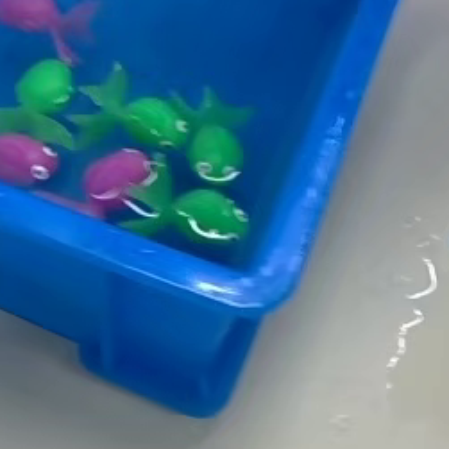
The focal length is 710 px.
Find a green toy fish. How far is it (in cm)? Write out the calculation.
Position in the image: (45, 92)
Opposite edges: (18, 133), (31, 66)
Span in the image = √((31 - 18)² + (133 - 66)²) = 68 px
Real span ≈ 2.3 cm
Distance from the camera = focal length × real span / span in the image = 710 × 2.3 / 68 = 24.0 cm
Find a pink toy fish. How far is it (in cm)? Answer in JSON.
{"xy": [29, 11], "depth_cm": 24.6}
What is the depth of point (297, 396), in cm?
22.0
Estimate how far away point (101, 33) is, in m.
0.26
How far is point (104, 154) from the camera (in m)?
0.23
